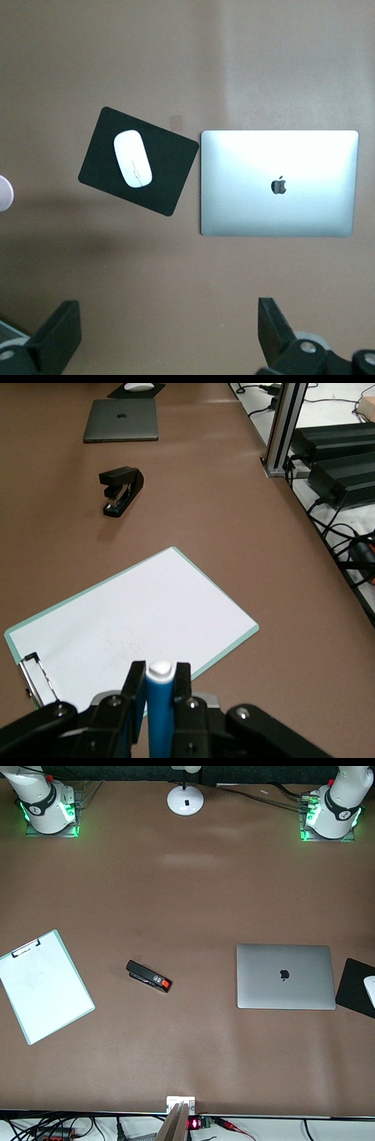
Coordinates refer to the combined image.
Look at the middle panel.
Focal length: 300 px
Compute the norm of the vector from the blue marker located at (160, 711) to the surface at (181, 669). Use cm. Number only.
2.6
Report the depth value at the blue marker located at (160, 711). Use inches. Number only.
6.0
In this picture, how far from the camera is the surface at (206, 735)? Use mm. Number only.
92
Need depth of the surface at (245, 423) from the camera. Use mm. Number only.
963
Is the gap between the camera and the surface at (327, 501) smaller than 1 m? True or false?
True
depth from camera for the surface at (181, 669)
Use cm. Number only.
14.8
